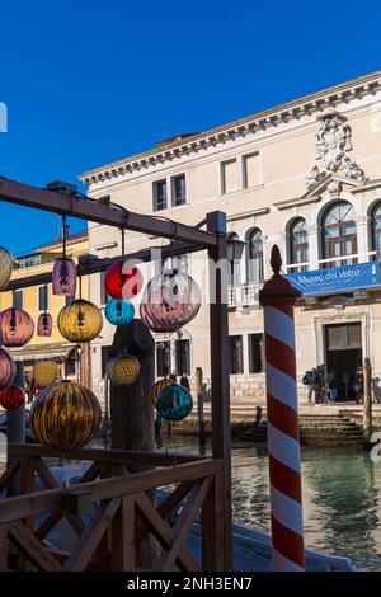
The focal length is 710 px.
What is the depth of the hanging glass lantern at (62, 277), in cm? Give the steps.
Opposite edges: (65, 257), (63, 295)
Physical span ≈ 23.6 cm
Apparent span = sqrt((65 - 63)^2 + (295 - 257)^2) = 38 px
Distance = focal length * physical span / apparent span = 710 * 23.6 / 38 = 440.9 cm
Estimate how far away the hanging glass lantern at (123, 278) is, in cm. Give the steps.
Opposite edges: (103, 281), (142, 281)
Physical span ≈ 23.5 cm
Apparent span = 142 - 103 = 39 px
Distance = focal length * physical span / apparent span = 710 * 23.5 / 39 = 427.8 cm
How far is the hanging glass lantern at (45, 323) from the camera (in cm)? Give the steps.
Opposite edges: (45, 312), (44, 337)
Physical span ≈ 21.7 cm
Apparent span = sqrt((45 - 44)^2 + (337 - 312)^2) = 25 px
Distance = focal length * physical span / apparent span = 710 * 21.7 / 25 = 616.3 cm
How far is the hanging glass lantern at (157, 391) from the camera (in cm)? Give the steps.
Opposite edges: (173, 376), (151, 401)
Physical span ≈ 20.8 cm
Apparent span = sqrt((173 - 151)^2 + (401 - 376)^2) = 33 px
Distance = focal length * physical span / apparent span = 710 * 20.8 / 33 = 447.5 cm
